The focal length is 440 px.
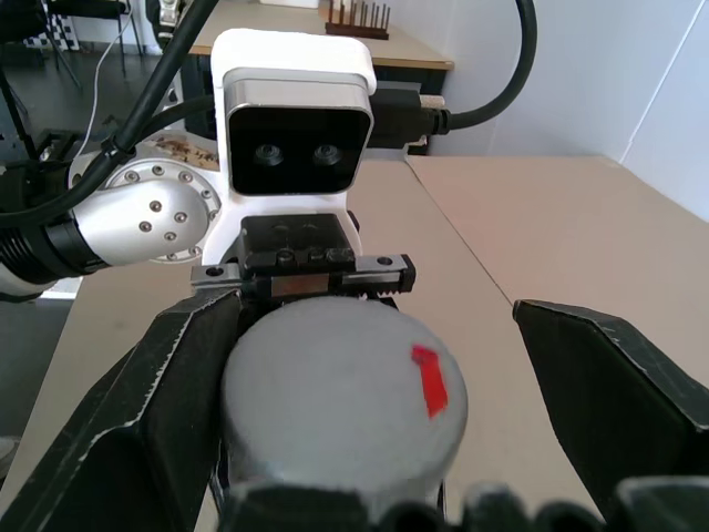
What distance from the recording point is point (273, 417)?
0.244 feet

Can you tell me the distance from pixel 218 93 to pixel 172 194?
0.325ft

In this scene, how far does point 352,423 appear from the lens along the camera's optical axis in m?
0.07

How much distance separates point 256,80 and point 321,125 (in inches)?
0.85

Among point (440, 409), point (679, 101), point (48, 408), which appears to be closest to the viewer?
point (440, 409)

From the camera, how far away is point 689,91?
25.22 inches

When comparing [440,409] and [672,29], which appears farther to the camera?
[672,29]

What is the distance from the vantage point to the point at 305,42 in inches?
5.03

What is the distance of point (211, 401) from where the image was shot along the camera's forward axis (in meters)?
0.07

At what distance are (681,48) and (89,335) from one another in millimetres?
849

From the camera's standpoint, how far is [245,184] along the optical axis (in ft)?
0.46

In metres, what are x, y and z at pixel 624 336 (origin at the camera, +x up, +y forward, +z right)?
(-0.011, 0.071, 0.044)

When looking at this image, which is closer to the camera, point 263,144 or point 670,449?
point 670,449

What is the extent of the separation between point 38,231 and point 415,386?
0.21m

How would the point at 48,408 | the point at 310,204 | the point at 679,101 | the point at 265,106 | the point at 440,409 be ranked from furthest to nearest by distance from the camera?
the point at 679,101 → the point at 48,408 → the point at 310,204 → the point at 265,106 → the point at 440,409

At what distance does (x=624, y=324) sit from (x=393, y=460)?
4.5 centimetres

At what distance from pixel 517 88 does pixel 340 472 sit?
132 mm

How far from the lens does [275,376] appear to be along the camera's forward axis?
8.2 centimetres

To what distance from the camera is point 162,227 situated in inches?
8.40

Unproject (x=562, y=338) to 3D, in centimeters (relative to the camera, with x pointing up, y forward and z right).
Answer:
(-1.4, 8.3, 4.0)

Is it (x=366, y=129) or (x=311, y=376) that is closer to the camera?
(x=311, y=376)

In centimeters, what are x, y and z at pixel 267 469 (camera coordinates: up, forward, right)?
(-3.0, 6.5, -1.2)

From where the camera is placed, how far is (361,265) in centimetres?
14.5
